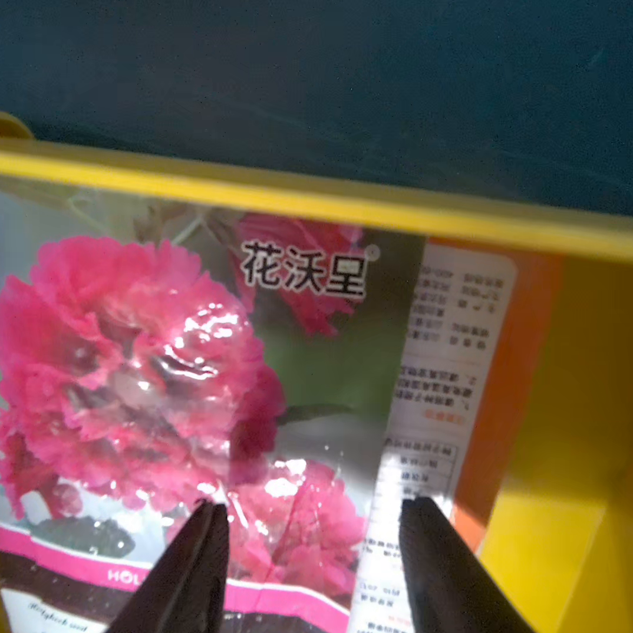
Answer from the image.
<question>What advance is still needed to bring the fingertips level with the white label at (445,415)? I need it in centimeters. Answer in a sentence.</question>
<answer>Depth-wise, along the approach, the white label at (445,415) lies in front of the fingers by 1.3 centimeters.</answer>
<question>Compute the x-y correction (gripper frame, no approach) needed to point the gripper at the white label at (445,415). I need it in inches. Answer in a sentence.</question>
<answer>Aligning the claw with the white label at (445,415) in the gripper's frame takes 1.1 inches right and 0.9 inches up.</answer>
